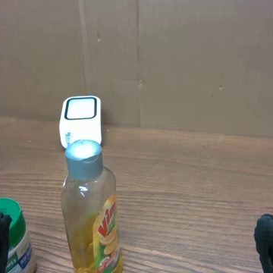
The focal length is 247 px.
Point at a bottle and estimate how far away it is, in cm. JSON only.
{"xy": [89, 212], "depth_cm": 21.4}
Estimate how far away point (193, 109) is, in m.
0.601
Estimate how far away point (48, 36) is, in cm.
62.8
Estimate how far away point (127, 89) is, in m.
0.629
